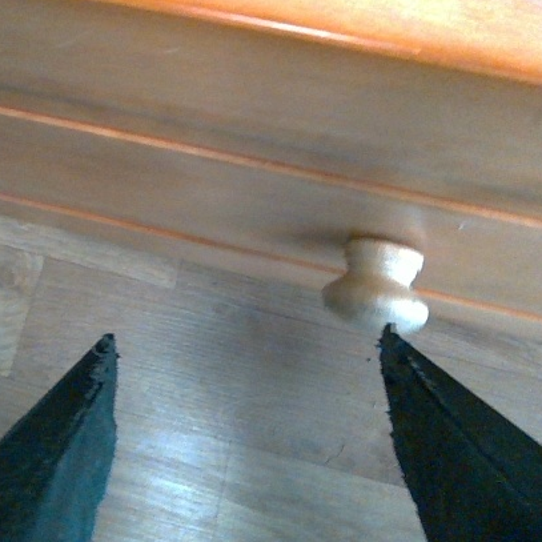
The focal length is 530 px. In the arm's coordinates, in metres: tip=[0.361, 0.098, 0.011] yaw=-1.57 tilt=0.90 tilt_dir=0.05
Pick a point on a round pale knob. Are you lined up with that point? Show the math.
Round pale knob: at (378, 286)
Going straight down, the gripper lands at: (230, 416)
Error right in the image: about 0.031 m
Error up in the image: about 0.016 m
Image right, in the arm's axes = (cos(yaw), sin(yaw)) = (cos(-1.57), sin(-1.57)) = (0.001, -1.000)
Image up, in the arm's axes = (-sin(yaw), cos(yaw)) = (1.000, 0.001)
Move = error right * image right + error up * image up = 0.031 * (0.001, -1.000) + 0.016 * (1.000, 0.001) = (0.016, -0.031) m
New position = tip + move = (0.361, 0.098) + (0.016, -0.031) = (0.377, 0.067) m
Distance to move = sqrt(0.016^2 + (-0.031)^2) = 0.035 m
Lined up (within 0.02 m)? 0.035 >= 0.02, so no
